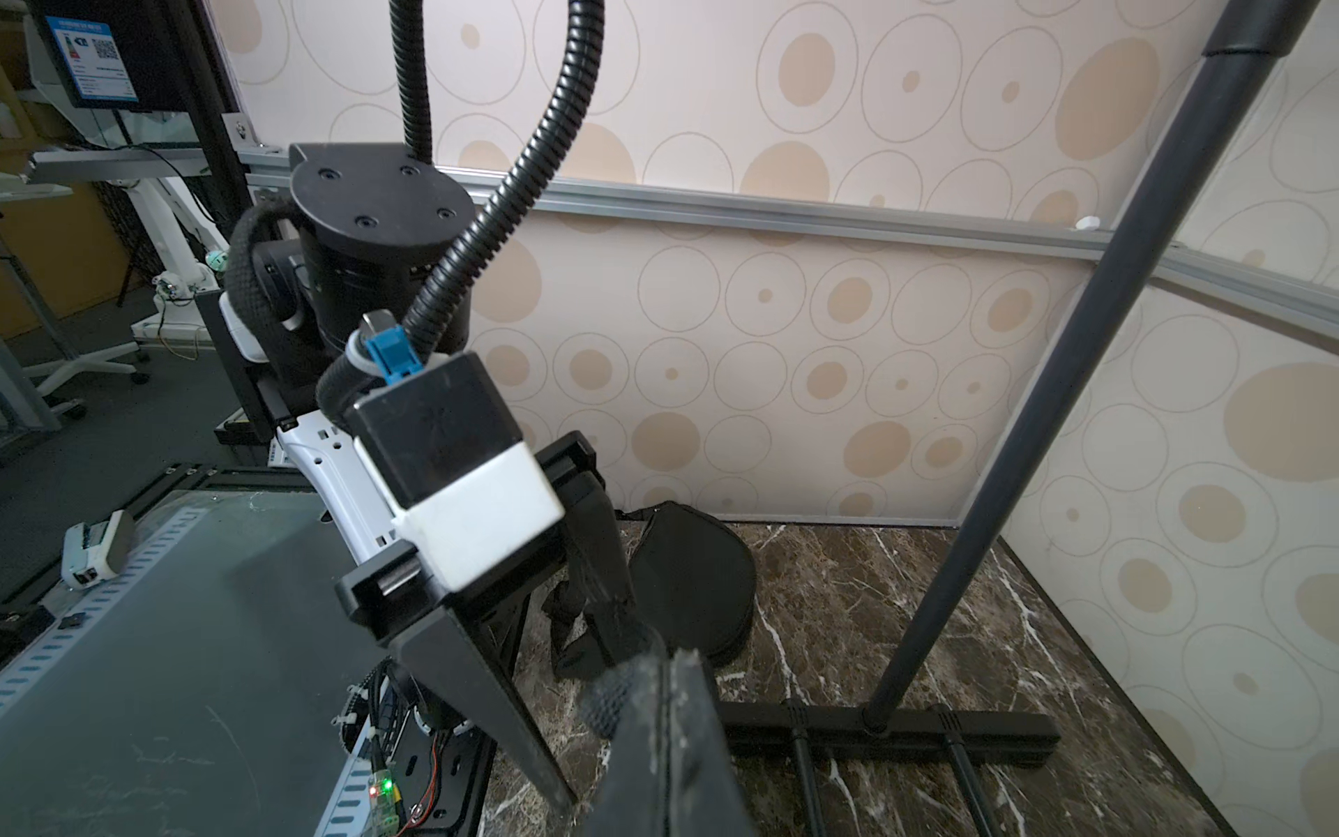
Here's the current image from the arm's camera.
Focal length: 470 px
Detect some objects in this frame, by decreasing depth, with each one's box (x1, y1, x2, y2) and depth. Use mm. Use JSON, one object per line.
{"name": "black fabric bag", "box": [629, 502, 757, 668], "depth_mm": 605}
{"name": "black metal stand", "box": [720, 702, 1060, 767], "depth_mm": 473}
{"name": "black metal stand", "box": [864, 0, 1318, 730], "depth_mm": 257}

